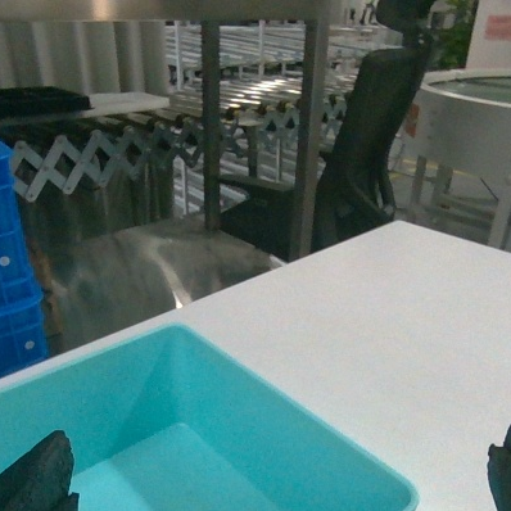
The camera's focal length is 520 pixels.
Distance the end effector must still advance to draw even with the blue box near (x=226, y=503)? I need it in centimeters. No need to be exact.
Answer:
About 19 cm
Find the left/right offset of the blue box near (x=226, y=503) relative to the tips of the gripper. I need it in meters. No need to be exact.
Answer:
Left by 0.02 m
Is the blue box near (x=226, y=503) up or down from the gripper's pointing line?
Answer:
Down
